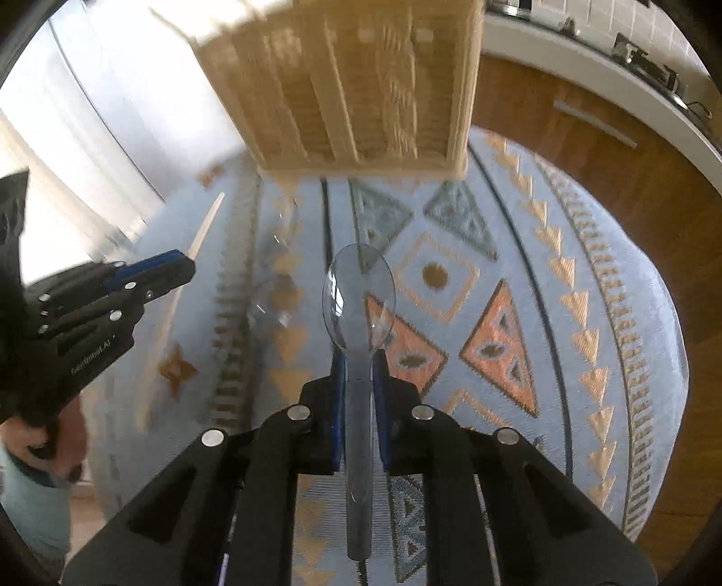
If you stretched a string from pixel (586,304) straight to the patterned tablecloth at (518,280), how long would it be? Tell me briefly.
=> Around 6.2 cm.
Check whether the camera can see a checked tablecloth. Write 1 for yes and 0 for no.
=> 0
